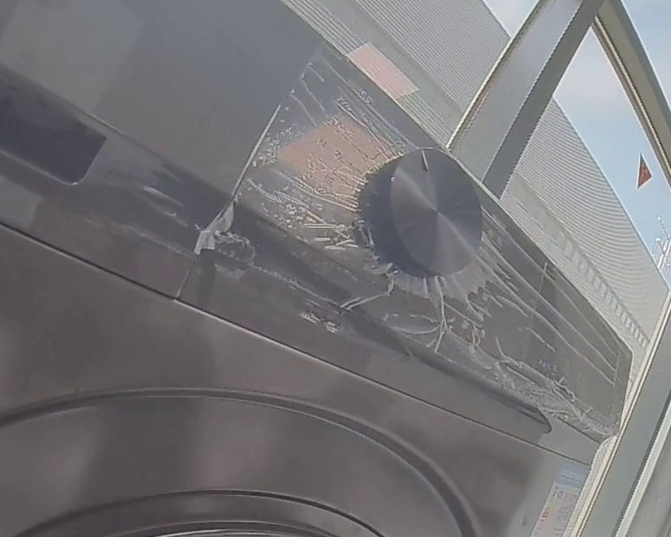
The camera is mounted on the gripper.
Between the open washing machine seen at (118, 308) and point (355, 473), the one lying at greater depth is point (355, 473).
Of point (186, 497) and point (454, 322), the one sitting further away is point (454, 322).
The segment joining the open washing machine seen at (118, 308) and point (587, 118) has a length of 148.9 centimetres.
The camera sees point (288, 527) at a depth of 20.2 centimetres.
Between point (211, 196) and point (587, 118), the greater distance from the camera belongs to point (587, 118).
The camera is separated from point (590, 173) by 130.4 centimetres.
